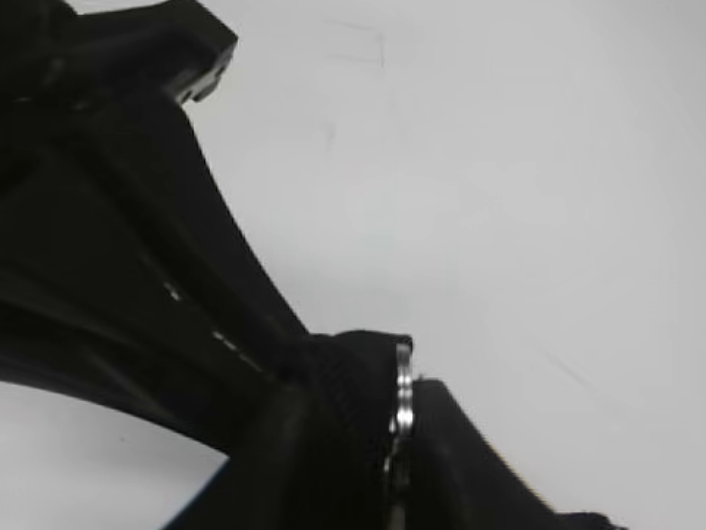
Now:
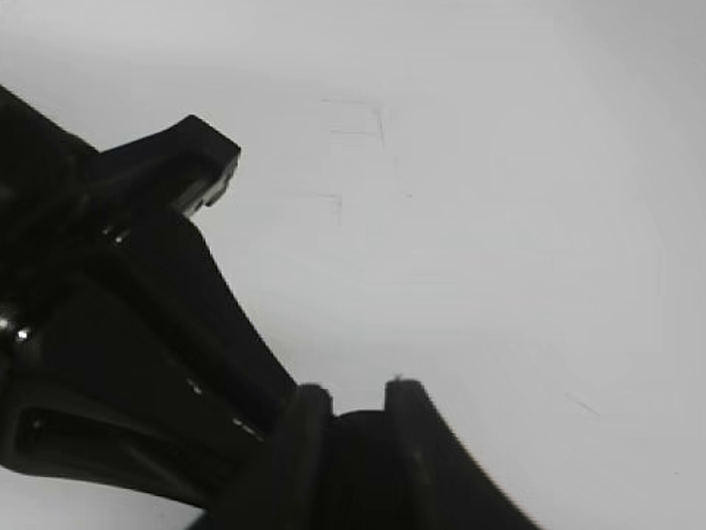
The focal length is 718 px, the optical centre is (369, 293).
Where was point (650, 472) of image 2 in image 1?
[622, 434]
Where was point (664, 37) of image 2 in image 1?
out of view
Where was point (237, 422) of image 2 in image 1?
[217, 335]
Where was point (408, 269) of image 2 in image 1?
[397, 209]
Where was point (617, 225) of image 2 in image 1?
[614, 184]
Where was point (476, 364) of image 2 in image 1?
[458, 313]
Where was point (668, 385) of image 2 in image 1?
[648, 350]
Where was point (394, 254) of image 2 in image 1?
[383, 192]
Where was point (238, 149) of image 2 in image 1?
[235, 38]
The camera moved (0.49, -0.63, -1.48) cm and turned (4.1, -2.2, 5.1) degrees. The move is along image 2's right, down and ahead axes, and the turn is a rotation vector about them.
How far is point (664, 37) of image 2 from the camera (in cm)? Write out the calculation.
Match in image 1: out of view, so can't triangulate
Depth ≈ 54.4 cm
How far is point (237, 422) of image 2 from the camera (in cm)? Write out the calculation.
Match in image 1: (217, 335)
Lens distortion: small
Without the rotation = (217, 335) rotated by (-4.1, 2.2, -5.1) degrees = (251, 398)
Disparity in y = 398 - 422 = -24 px
Pixels from centre = 398 - 293 = 105 px
Depth = (focal length × move down - pixels from centre × move ahead) / disparity = (718 × (-0.63) - 105 × (-1.48)) / (-24) = (-452.34 - (-155.4)) / (-24) = -296.94 / (-24) = 12.4 cm
